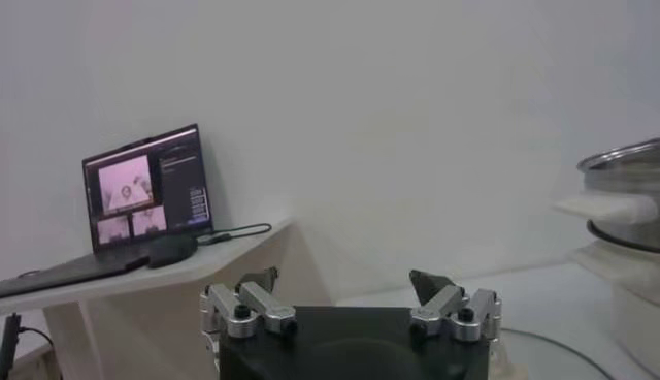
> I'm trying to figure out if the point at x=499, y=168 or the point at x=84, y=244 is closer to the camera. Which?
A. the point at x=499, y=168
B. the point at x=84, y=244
A
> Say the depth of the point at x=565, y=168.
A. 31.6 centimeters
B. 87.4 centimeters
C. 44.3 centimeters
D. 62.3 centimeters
D
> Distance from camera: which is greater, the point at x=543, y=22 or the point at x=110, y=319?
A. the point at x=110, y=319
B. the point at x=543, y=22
A
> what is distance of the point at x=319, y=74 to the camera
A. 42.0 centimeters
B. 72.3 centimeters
B
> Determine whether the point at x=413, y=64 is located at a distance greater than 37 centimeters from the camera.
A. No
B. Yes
B
